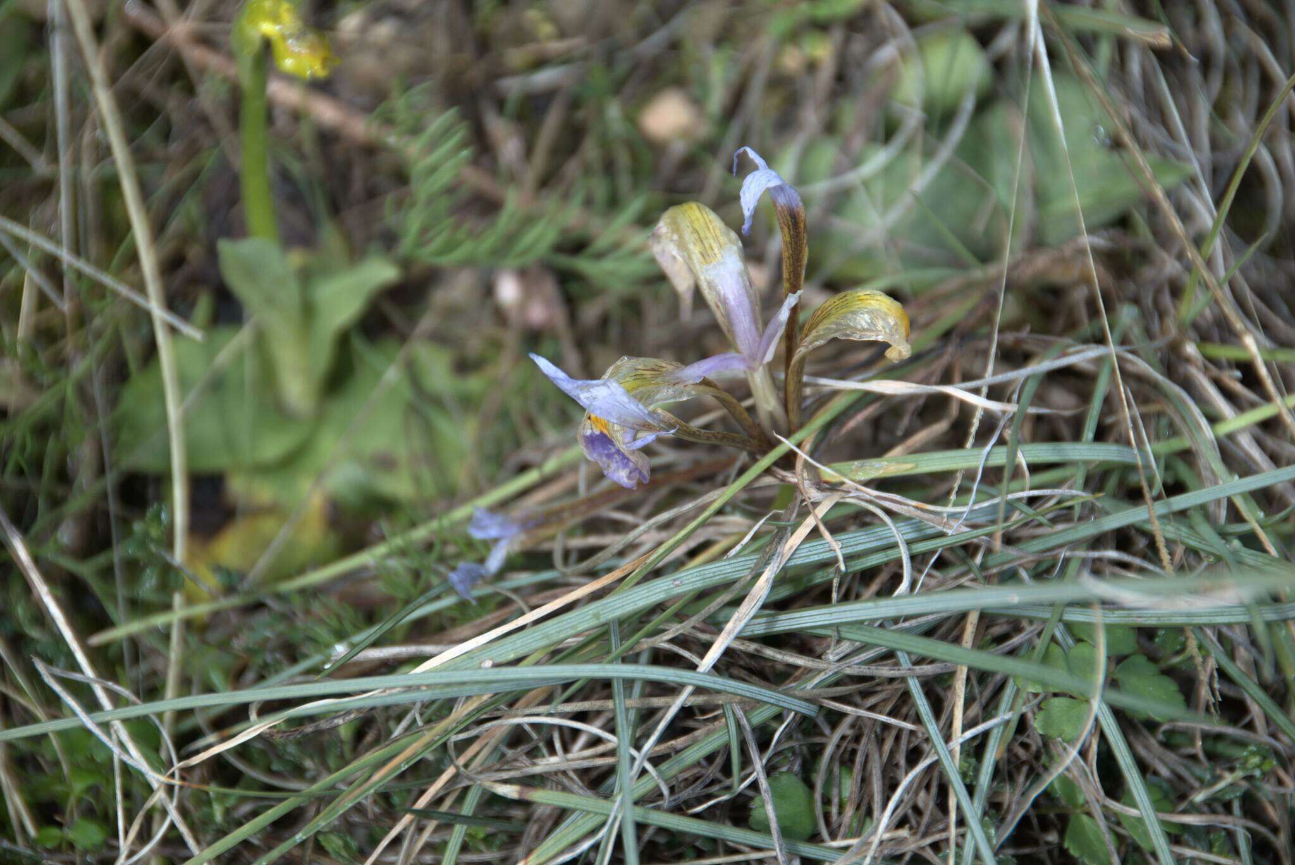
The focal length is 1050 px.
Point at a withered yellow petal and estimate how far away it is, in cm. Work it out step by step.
Position in the image: (709, 267)
Opposite edges: (669, 209), (757, 338)
Apparent span = √((757 − 669)² + (338 − 209)²) = 156 px
Physical span ≈ 1.9 cm
Depth = focal length × physical span / apparent span = 1050 × 1.9 / 156 = 12.8 cm
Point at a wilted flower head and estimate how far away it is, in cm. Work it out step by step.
Position in the image: (738, 318)
Opposite edges: (585, 455), (805, 261)
Apparent span = √((805 − 585)² + (455 − 261)²) = 293 px
Physical span ≈ 3.5 cm
Depth = focal length × physical span / apparent span = 1050 × 3.5 / 293 = 12.5 cm
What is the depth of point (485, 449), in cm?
17.0
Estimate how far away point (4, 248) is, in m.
0.165
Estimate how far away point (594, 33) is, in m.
0.187
